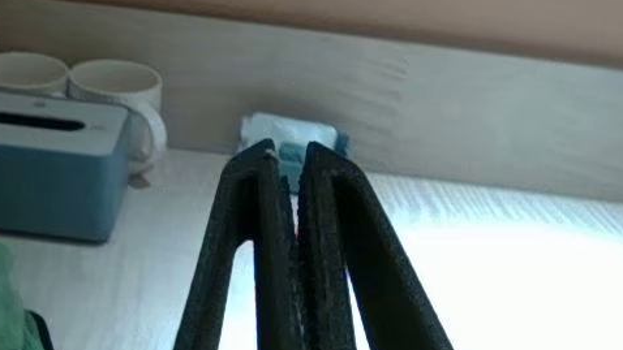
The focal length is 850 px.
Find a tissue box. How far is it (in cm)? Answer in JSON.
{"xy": [22, 151], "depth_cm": 69.7}
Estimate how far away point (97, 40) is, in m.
0.87
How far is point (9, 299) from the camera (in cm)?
58.2
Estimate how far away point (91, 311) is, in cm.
66.4
